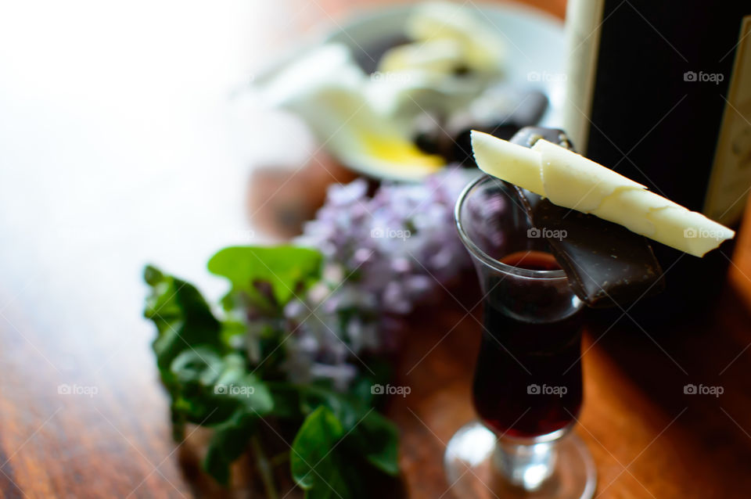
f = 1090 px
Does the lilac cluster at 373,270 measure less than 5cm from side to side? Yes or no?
No.
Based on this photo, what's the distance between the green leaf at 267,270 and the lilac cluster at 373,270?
49mm.
